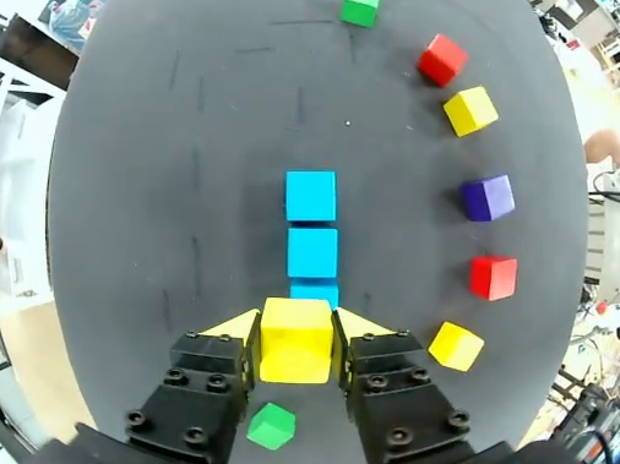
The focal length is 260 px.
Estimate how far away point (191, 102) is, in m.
0.193
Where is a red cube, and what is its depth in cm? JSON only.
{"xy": [444, 59], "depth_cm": 15.2}
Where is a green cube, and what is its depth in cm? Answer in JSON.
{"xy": [362, 0], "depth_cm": 15.7}
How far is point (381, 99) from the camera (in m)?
0.185
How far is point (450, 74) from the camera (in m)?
0.158
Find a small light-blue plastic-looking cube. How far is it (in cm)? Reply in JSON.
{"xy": [310, 191], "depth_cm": 15.7}
